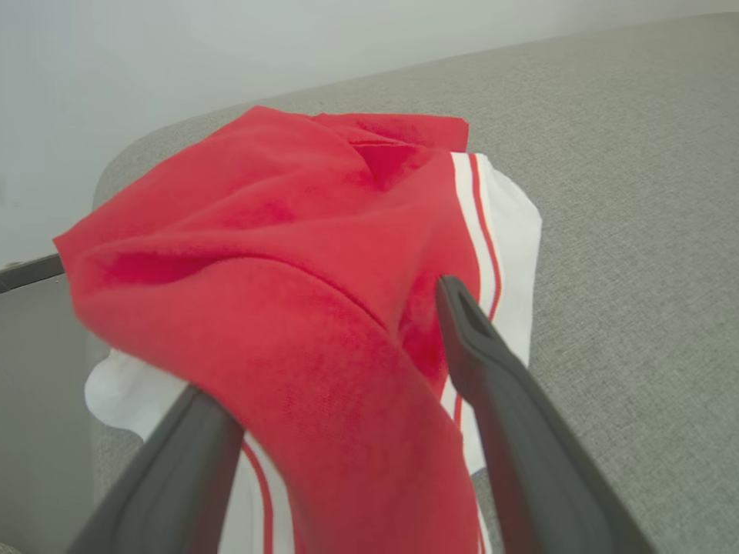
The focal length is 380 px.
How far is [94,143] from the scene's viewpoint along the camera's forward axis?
54.7 centimetres

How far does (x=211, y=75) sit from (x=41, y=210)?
0.348 metres

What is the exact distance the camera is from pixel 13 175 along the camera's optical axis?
1.725 feet

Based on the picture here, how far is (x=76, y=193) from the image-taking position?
0.581 metres

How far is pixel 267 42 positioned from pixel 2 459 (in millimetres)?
727

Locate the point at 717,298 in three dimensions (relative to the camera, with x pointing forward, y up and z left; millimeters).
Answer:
(224, -13, -198)

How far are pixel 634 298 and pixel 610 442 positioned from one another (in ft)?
0.295

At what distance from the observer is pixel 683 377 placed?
0.192 m

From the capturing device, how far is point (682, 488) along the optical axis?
161 millimetres

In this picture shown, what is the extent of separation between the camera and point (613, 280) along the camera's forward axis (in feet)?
0.755

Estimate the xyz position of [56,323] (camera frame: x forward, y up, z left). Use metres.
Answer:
(0.653, -0.084, 0.575)

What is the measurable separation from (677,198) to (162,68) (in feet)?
1.980

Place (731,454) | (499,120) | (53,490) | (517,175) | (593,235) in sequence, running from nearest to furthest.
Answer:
1. (731,454)
2. (593,235)
3. (517,175)
4. (499,120)
5. (53,490)

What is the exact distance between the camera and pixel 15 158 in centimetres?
51.3

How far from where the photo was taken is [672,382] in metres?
0.191

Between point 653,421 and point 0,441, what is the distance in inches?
31.13

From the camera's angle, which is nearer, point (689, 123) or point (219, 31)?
point (689, 123)

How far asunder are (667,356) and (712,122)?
276 millimetres

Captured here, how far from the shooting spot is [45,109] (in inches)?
19.46

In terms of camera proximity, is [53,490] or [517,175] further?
[53,490]

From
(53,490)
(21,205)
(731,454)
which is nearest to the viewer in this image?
(731,454)

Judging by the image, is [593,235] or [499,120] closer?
[593,235]

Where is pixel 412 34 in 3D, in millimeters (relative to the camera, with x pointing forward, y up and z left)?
(637, 385, -69)
